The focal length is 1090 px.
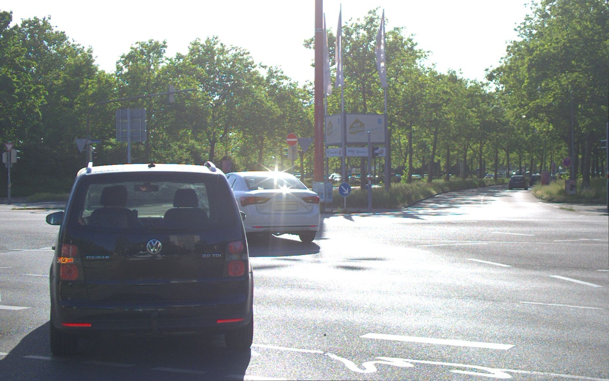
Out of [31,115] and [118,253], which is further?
[31,115]

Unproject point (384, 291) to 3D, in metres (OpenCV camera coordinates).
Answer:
(1.03, 1.31, 13.72)

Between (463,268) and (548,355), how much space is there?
7.69 metres

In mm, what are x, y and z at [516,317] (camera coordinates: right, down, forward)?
(2246, 1367, 11427)

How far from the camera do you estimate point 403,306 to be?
481 inches

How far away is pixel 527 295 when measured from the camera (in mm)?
13235

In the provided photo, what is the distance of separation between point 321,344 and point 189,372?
180cm

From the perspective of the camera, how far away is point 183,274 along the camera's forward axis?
8.39 metres

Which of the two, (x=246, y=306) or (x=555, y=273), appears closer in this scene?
(x=246, y=306)

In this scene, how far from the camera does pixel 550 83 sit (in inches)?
2326

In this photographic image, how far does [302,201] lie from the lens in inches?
823

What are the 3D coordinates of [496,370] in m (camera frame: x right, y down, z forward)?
(1.55, 1.46, 8.70)

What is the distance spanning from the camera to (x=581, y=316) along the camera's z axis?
11695mm

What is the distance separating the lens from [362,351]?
31.4 ft

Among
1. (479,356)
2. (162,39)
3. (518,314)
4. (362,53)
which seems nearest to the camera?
(479,356)

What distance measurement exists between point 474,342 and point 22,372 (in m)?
4.07

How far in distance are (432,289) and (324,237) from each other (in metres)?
7.44

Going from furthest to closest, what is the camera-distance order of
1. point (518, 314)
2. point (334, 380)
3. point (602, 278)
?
point (602, 278)
point (518, 314)
point (334, 380)

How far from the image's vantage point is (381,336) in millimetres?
10272

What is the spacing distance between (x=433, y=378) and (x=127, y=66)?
240 feet

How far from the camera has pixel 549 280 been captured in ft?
49.3

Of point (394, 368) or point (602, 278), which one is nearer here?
point (394, 368)

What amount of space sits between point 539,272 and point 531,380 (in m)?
7.87
